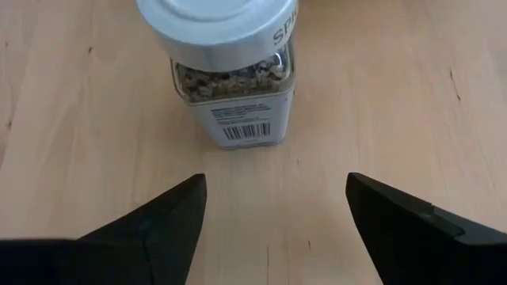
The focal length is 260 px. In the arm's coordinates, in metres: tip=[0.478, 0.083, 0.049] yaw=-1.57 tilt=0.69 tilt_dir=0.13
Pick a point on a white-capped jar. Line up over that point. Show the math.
White-capped jar: at (224, 36)
Where the gripper would land: (280, 200)
Error right in the picture ≈ -0.011 m
Error up in the picture ≈ 0.026 m
Picture right, in the arm's axes = (cos(yaw), sin(yaw)) = (cos(-1.57), sin(-1.57)) = (0.001, -1.000)
Picture up, in the arm's axes = (-sin(yaw), cos(yaw)) = (1.000, 0.001)
Move = error right × picture right + error up × picture up = -0.011 × (0.001, -1.000) + 0.026 × (1.000, 0.001) = (0.026, 0.011) m
Target = tip + move = (0.478, 0.083) + (0.026, 0.011) = (0.504, 0.094) m
Distance to move = √(0.026² + 0.011²) = 0.028 m
Lined up to begin with (within 0.02 m)? 0.028 ≥ 0.02, so no
